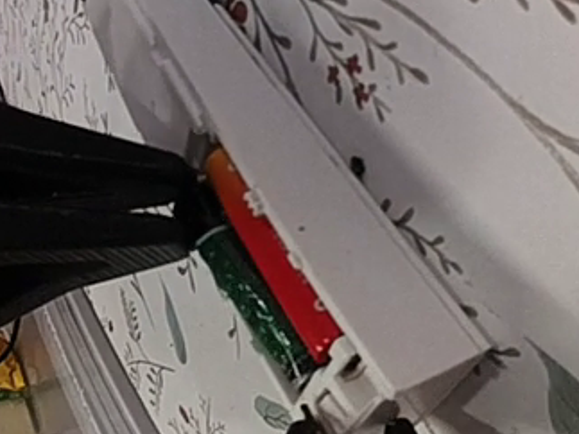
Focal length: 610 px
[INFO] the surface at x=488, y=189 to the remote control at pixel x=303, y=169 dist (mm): 35
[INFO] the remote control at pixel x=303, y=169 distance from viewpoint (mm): 108
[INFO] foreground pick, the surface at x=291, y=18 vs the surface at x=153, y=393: surface at x=291, y=18
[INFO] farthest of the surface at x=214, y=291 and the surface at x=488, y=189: surface at x=214, y=291
